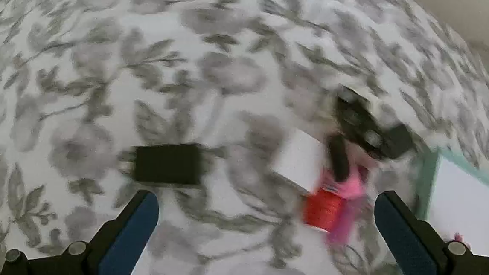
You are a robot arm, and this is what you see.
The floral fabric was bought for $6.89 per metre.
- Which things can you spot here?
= A black block, a white block, red, pink and black items in a pile, part of a white and pale green object, a floral cloth and two gripper fingers.
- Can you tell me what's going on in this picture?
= A gripper's two dark fingers reach over a floral-patterned cloth where a black block lies apart from a cluster of small colourful objects.
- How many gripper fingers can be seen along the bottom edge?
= Two
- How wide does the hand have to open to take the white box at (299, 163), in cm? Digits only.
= 4.0
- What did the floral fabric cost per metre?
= The floral fabric cost $6.89 per metre.
